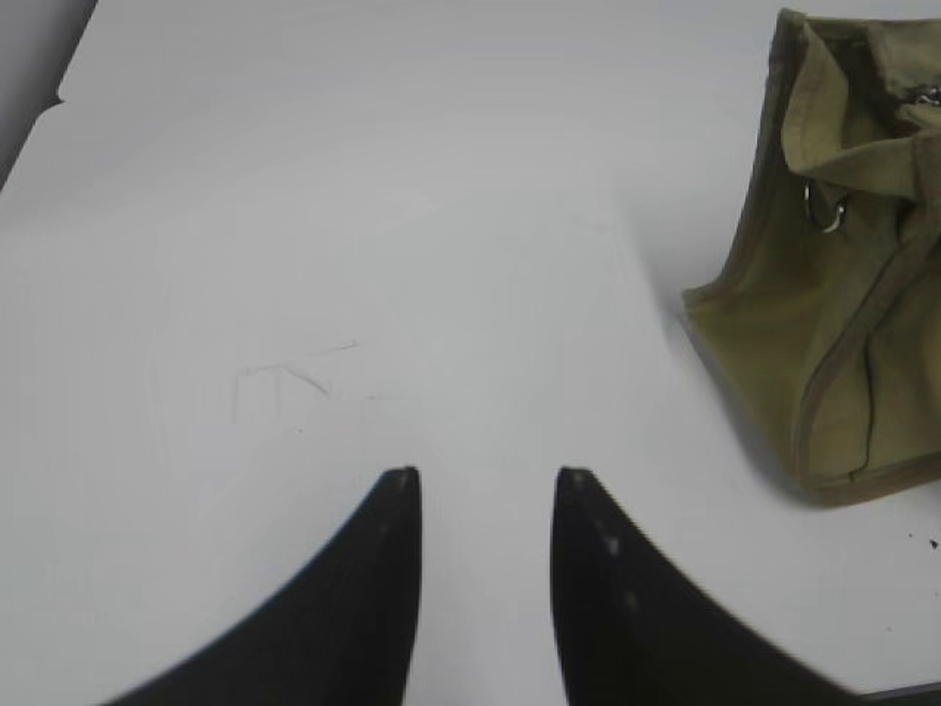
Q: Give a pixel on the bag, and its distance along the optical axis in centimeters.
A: column 822, row 324, 31.5 centimetres
